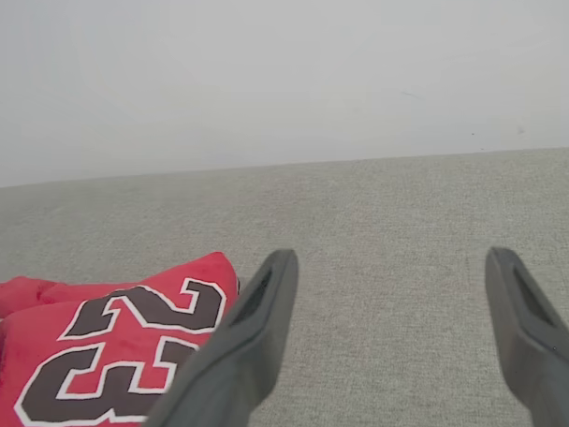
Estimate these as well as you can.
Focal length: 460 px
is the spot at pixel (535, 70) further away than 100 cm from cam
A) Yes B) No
B)
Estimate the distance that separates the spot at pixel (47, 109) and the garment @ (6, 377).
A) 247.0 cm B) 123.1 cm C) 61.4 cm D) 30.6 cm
C)
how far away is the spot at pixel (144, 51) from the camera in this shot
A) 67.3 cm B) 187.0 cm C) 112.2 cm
A)
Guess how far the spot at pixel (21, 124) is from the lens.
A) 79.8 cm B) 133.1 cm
A)
